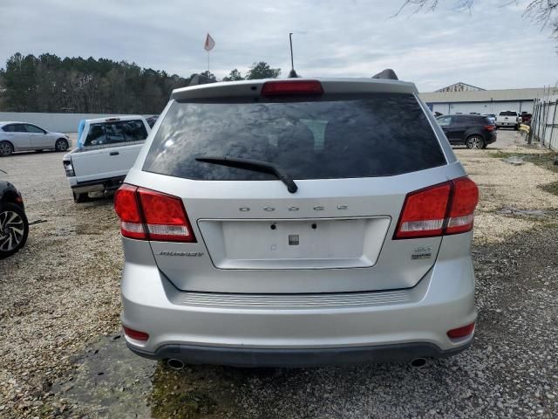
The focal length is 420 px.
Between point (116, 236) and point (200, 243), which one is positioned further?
point (116, 236)

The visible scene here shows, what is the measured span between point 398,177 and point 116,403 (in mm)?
2048

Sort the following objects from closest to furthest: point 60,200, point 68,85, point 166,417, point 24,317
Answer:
point 166,417
point 24,317
point 60,200
point 68,85

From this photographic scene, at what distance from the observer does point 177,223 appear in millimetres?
1982

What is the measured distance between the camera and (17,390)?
2607mm

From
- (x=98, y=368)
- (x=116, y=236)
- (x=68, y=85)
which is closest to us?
(x=98, y=368)

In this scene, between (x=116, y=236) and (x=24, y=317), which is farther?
(x=116, y=236)

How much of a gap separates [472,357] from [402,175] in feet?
5.30

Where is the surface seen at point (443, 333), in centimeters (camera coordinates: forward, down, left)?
(198, 59, -78)

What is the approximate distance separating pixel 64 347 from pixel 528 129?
91.4 feet

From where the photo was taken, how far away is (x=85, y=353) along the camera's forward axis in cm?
301

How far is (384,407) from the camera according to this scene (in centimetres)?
237

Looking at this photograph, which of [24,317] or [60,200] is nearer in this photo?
[24,317]

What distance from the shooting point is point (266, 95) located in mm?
2174

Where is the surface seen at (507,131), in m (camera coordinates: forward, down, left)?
(41.66, -7.78, -22.83)

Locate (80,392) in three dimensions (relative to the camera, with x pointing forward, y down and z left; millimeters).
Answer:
(2564, 1122, 1218)

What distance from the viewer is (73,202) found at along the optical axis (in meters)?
9.07

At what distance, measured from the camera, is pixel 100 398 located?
250 centimetres

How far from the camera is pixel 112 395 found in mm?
2523

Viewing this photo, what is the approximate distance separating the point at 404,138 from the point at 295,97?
592 millimetres

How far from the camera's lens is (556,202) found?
782 centimetres

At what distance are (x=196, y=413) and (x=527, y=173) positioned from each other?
1242 centimetres

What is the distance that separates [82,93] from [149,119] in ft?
201
